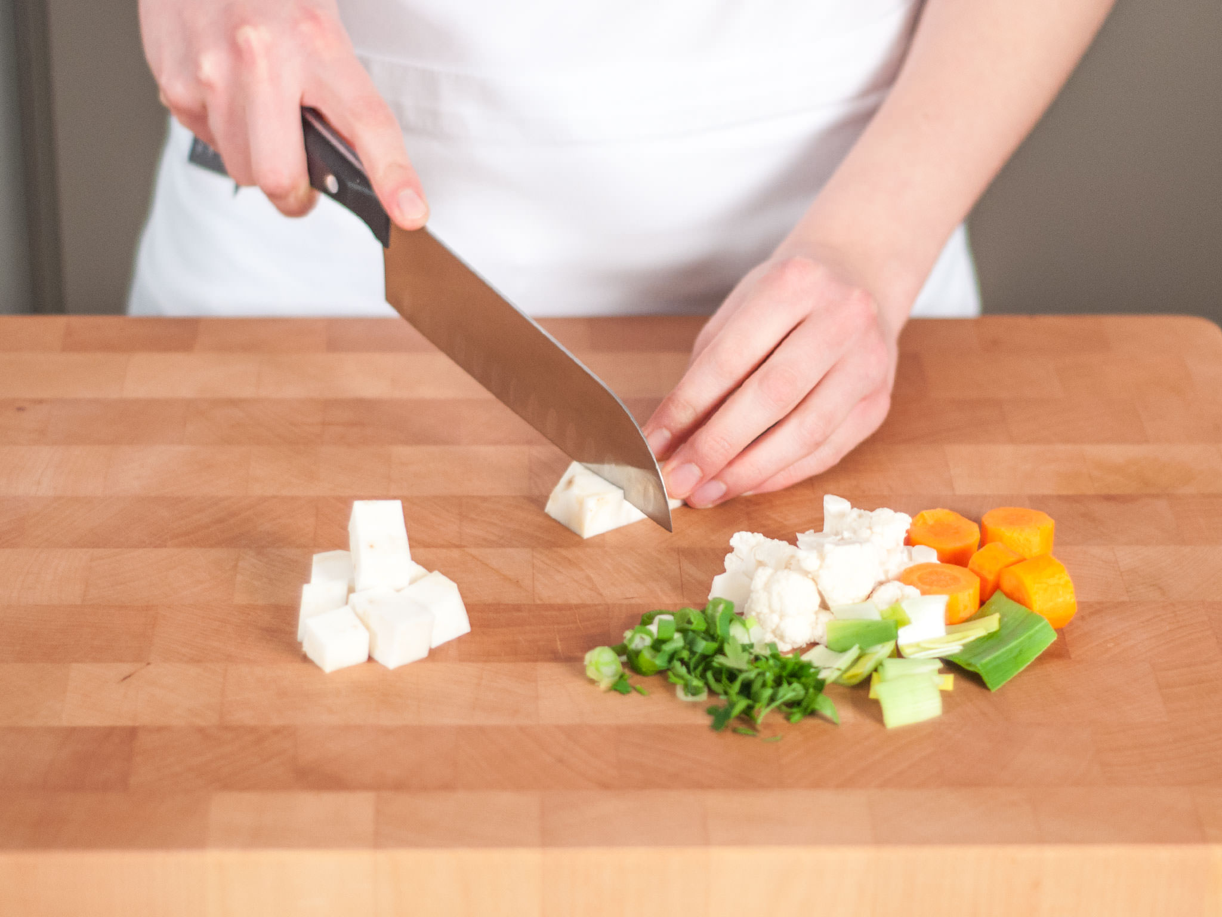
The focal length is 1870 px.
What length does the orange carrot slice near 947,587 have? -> about 3.1 centimeters
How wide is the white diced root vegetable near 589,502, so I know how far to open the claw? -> about 2.5 centimeters
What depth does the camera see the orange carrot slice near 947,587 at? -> about 72.0 centimeters
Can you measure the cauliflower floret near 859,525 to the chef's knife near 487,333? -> about 17.1 centimeters
